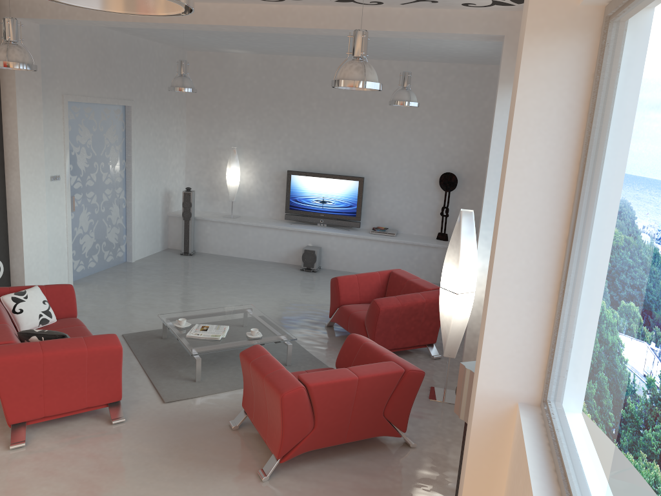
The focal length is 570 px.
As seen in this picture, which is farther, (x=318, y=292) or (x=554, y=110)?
(x=318, y=292)

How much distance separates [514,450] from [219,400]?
300 cm

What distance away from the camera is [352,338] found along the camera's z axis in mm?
4893

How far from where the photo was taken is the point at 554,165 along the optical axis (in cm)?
252

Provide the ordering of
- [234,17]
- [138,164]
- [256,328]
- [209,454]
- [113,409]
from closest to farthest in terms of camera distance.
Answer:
[209,454] < [113,409] < [234,17] < [256,328] < [138,164]

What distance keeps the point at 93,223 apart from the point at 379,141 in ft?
15.5

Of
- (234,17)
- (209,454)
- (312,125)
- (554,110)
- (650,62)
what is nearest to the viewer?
(650,62)

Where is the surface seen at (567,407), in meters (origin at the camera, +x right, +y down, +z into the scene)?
(0.94, 0.64, 2.29)

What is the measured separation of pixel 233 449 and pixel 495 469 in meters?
2.17

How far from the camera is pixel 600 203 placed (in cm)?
214

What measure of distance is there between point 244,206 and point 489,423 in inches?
324

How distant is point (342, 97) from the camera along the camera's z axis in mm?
9731

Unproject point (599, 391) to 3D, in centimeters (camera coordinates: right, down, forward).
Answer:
(86, 46, 184)

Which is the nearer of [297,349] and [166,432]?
[166,432]

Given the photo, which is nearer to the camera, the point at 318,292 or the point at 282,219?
the point at 318,292

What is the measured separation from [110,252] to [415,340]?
16.9 ft

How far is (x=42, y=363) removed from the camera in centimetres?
418

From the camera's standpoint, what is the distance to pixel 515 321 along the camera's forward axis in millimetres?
2694

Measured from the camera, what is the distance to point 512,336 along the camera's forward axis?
8.89 ft

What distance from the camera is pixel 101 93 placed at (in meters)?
8.04

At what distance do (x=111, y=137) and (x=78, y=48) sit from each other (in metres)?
1.43

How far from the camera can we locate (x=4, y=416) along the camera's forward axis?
454 centimetres

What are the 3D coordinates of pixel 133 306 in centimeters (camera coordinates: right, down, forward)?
(-249, 74, 725)
